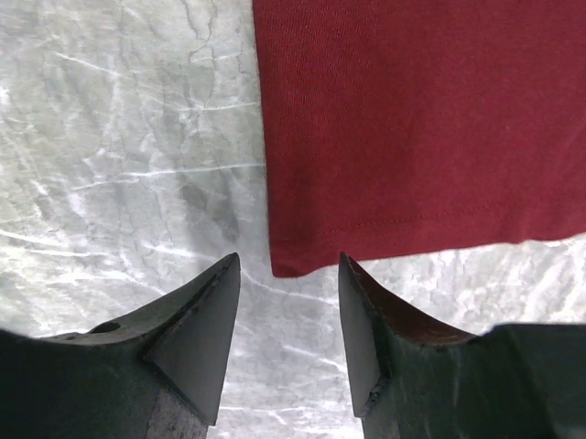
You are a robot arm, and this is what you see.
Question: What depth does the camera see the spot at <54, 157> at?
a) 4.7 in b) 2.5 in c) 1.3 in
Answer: a

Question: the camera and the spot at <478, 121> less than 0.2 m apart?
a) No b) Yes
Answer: b

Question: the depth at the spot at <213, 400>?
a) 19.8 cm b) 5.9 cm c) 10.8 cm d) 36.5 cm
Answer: c

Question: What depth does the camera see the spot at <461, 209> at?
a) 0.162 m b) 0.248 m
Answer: a

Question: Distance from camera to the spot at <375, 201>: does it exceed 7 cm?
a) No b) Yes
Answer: b

